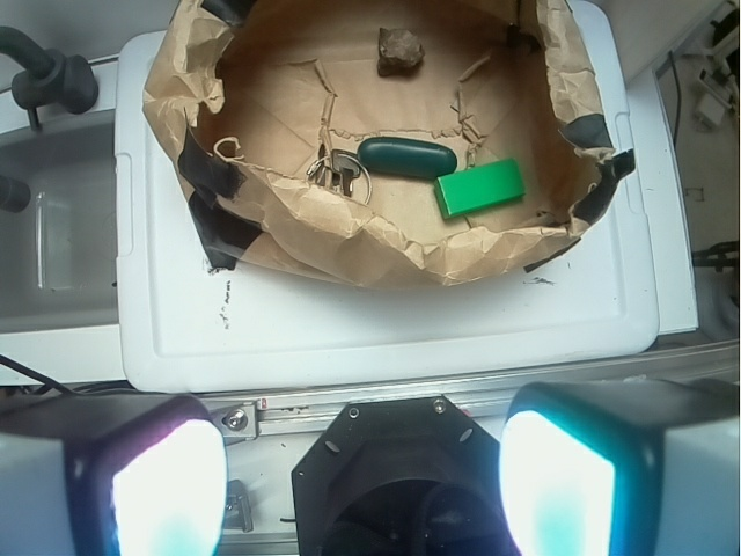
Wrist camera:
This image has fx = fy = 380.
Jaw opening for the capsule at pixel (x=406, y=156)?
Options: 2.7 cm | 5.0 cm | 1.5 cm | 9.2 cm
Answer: 2.7 cm
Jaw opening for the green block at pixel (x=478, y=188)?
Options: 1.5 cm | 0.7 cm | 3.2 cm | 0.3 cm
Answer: 3.2 cm
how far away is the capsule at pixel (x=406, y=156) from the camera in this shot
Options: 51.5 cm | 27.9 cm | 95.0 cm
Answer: 27.9 cm
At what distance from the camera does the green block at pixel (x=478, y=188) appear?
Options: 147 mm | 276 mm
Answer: 276 mm
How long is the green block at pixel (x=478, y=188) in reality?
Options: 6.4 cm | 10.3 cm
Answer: 6.4 cm
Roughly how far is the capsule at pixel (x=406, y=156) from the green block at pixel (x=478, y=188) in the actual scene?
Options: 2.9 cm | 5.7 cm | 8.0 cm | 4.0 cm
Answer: 5.7 cm
